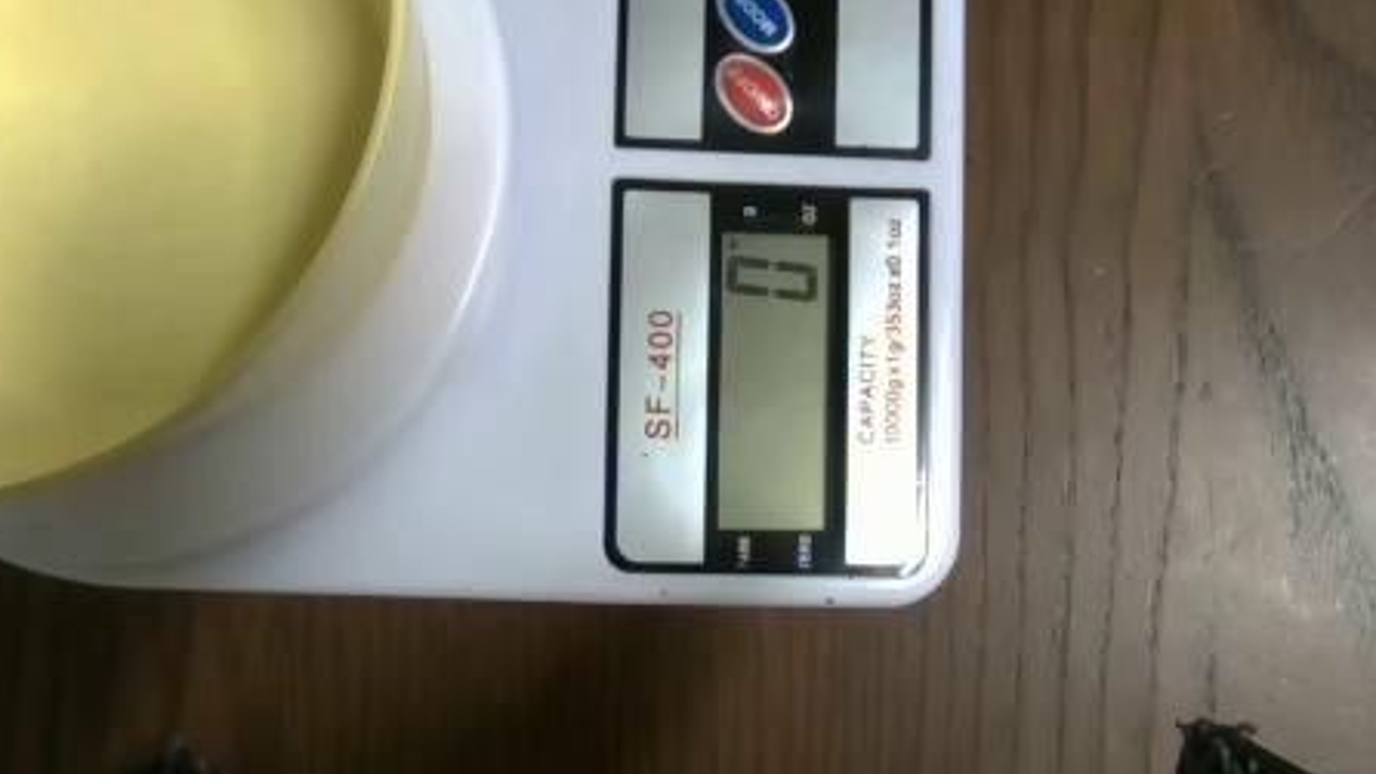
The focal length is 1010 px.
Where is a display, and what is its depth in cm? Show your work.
Location: (772, 263)
Endpoints: (769, 528), (777, 235)
Apparent size = sqrt((777 - 769)^2 + (528 - 235)^2) = 293 px
True size: about 5.1 cm
Distance from the camera = focal length * true size / apparent size = 1010 * 5.1 / 293 = 17.6 cm
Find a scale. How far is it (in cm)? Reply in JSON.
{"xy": [627, 408], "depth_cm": 17.4}
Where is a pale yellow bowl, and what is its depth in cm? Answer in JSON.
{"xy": [60, 87], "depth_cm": 16.0}
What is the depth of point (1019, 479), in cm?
18.9
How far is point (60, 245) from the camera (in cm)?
15.5
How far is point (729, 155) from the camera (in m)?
0.177
